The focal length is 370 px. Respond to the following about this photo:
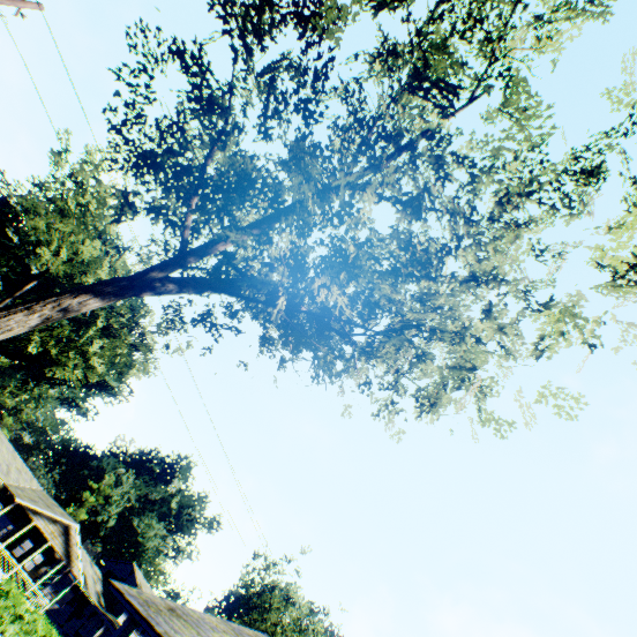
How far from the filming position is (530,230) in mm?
9758

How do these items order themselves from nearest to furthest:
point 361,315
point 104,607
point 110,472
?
point 361,315 < point 104,607 < point 110,472

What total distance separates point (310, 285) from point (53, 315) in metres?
4.50

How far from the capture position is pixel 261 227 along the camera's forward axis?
28.8ft

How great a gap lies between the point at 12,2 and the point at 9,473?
1500 inches

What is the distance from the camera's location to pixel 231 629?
30.2 ft

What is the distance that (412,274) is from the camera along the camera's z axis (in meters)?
7.77

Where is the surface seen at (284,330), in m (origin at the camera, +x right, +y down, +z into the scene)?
(-1.25, 0.47, 13.53)

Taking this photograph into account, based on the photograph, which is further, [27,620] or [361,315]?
[27,620]

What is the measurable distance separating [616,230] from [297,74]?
31.3 feet

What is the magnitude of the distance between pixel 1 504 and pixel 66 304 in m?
34.8

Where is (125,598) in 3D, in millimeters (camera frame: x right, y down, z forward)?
(-3884, 5629, 7134)

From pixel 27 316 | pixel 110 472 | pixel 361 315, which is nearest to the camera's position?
pixel 27 316

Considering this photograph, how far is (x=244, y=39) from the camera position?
5.99 m

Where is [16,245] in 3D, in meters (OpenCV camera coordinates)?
(-38.75, -9.30, 47.95)

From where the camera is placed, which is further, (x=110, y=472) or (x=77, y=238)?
(x=110, y=472)

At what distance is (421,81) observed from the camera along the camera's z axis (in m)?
7.13

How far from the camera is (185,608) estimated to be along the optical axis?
8635 millimetres

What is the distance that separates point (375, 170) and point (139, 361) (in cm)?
7172

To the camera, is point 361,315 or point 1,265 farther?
point 1,265

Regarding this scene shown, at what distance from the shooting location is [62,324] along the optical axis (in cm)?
6092

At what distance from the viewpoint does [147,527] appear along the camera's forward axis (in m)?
58.7

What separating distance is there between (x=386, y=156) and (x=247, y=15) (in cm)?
419
